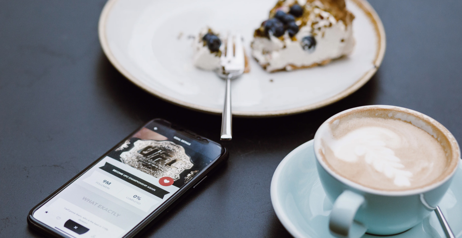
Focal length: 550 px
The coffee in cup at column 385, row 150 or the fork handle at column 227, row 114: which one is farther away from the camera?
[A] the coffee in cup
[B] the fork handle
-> B
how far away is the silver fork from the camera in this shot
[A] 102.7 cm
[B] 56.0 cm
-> B
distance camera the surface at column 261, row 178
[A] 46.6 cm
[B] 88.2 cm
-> A
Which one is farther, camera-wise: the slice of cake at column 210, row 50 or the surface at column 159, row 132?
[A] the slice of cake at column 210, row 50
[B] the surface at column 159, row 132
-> A
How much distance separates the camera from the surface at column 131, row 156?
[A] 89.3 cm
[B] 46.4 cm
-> B
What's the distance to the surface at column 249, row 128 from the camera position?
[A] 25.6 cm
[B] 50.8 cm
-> B
